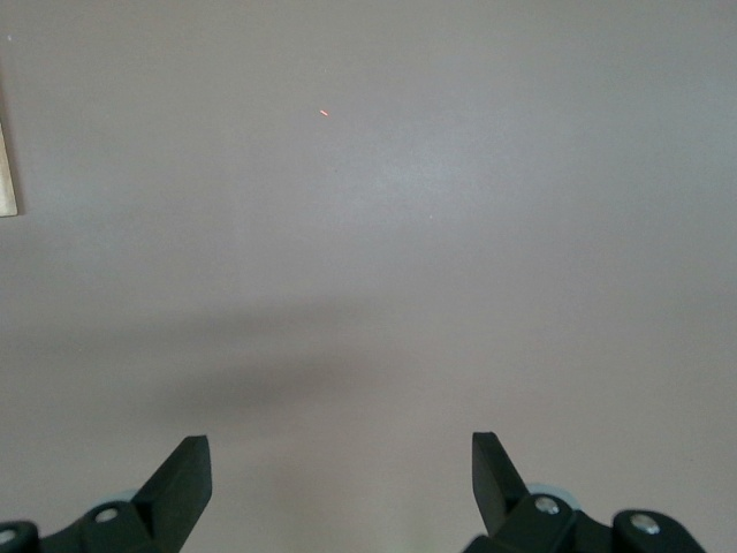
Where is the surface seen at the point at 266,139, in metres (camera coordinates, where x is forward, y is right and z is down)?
(0.578, -0.136, -0.180)

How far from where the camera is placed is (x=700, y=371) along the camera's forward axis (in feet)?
2.062

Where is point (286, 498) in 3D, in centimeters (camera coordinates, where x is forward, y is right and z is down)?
(62.9, -12.1, 31.2)

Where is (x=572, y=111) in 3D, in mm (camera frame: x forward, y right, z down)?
(586, 267, -221)

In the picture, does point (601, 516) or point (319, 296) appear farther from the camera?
point (601, 516)

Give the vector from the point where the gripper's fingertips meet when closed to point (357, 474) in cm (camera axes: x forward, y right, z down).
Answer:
(46.5, -0.9, 21.8)

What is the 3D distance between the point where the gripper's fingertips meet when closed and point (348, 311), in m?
0.442

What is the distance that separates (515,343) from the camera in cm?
61.7

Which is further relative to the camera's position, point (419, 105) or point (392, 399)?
point (392, 399)

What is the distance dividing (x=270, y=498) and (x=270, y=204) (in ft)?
1.349

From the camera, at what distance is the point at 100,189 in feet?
1.894

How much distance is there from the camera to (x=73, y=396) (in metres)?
0.602

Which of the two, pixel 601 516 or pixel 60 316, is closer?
pixel 60 316

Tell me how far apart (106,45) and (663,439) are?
0.928 meters

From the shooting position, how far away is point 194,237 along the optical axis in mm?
588

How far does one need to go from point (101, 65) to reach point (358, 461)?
0.625 metres

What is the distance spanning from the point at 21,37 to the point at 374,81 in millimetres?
446

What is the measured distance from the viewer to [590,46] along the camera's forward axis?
57.8cm

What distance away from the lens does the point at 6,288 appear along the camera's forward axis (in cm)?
58.4

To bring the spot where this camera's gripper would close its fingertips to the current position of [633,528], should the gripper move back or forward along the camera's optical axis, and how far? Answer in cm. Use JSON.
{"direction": "back", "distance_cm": 6.9}

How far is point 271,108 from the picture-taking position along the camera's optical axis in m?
0.574

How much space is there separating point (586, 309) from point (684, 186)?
21.2 centimetres

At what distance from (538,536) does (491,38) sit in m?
0.614

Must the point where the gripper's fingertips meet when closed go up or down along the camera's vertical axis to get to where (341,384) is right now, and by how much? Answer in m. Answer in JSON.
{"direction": "down", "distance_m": 0.086}

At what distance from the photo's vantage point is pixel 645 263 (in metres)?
0.610
